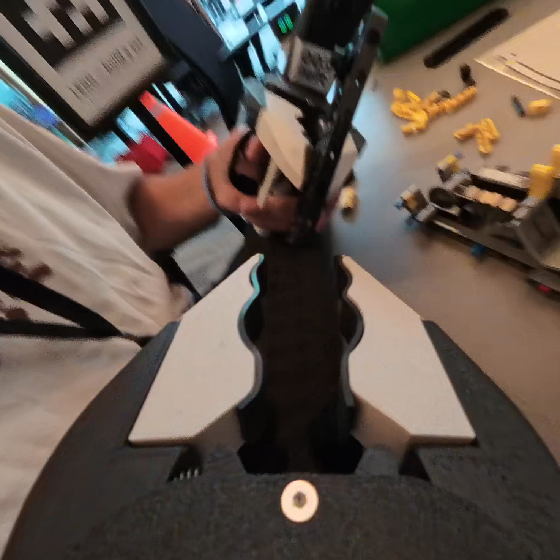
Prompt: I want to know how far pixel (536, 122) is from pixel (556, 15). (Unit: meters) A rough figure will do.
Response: about 0.18 meters

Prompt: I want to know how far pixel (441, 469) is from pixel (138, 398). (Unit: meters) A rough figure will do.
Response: about 0.07 meters

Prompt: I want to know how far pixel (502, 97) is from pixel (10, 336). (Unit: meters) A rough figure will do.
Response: about 0.47 meters

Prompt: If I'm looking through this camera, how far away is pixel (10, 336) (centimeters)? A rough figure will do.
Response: about 24 centimeters

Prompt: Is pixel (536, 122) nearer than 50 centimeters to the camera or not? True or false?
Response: true

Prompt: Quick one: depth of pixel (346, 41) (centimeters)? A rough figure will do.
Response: about 23 centimeters

